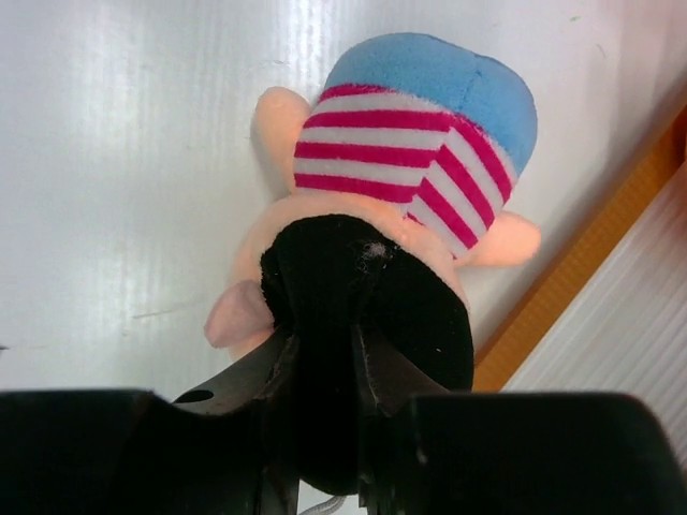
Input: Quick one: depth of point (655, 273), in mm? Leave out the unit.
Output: 248
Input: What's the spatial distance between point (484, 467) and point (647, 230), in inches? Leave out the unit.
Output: 10.6
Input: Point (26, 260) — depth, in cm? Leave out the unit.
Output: 18.4
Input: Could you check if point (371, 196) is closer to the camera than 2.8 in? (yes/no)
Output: no
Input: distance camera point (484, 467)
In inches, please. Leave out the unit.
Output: 1.2
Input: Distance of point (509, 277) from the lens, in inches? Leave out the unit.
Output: 9.1
